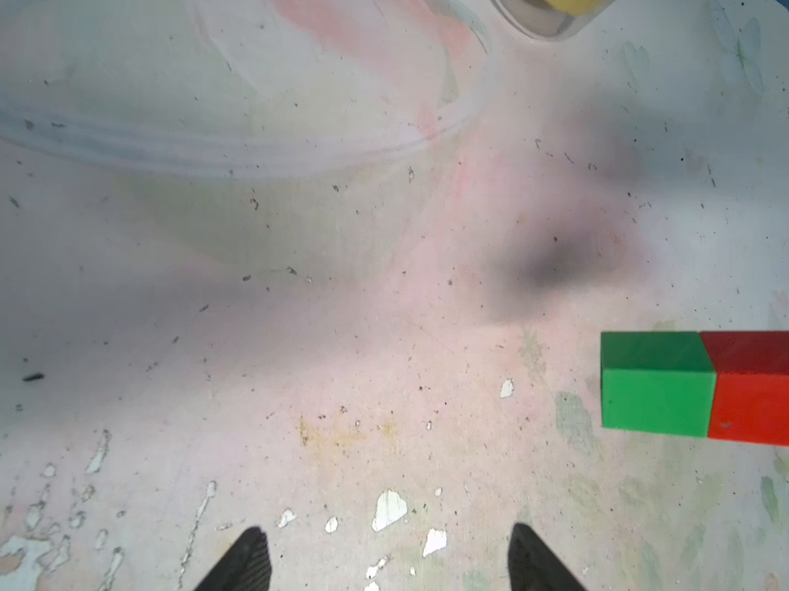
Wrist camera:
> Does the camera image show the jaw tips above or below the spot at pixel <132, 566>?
above
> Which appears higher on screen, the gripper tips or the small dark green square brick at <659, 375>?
the small dark green square brick at <659, 375>
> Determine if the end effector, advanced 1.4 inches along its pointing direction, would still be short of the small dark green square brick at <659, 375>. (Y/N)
Y
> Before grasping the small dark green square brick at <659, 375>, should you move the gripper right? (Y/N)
Y
